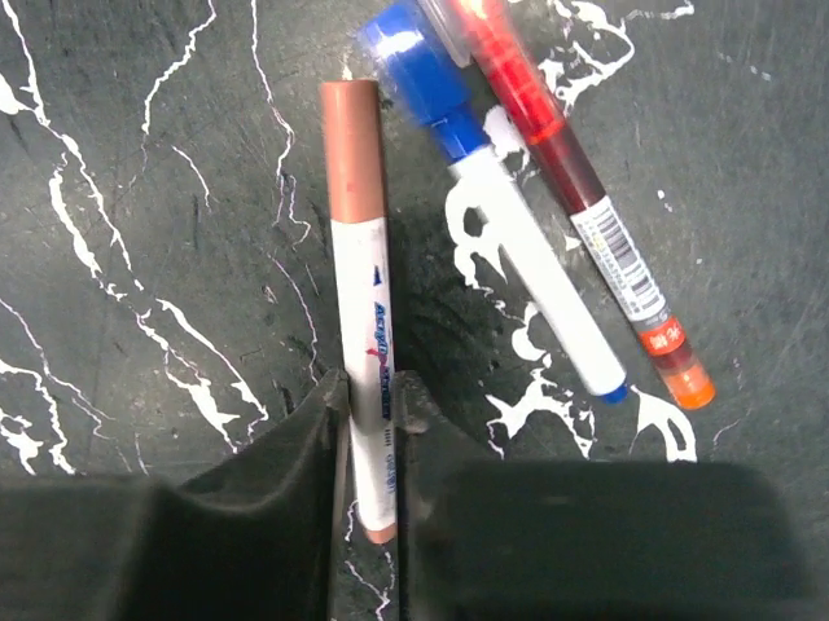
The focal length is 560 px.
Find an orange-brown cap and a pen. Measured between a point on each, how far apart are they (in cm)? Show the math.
Orange-brown cap: at (351, 97), depth ≈ 11.2 cm
Pen: at (640, 300), depth ≈ 12.9 cm
Offset in the image plane ≈ 7.7 cm
Depth offset = 12.9 − 11.2 = 1.7 cm
Distance = √(offset in the image plane² + depth offset²) = √(7.7² + 1.7²) = 7.9 cm
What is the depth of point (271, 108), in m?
0.13
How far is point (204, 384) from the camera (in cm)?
15.9
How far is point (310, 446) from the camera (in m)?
0.09
